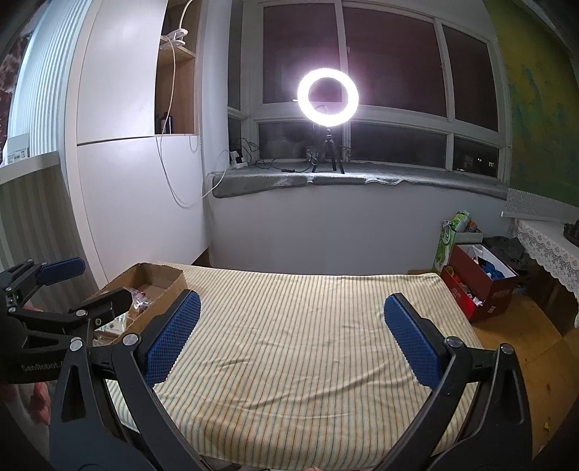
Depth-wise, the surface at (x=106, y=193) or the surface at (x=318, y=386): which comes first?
the surface at (x=318, y=386)
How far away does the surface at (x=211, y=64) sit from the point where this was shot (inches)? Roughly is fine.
32 inches
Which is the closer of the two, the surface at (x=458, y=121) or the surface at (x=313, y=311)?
the surface at (x=313, y=311)
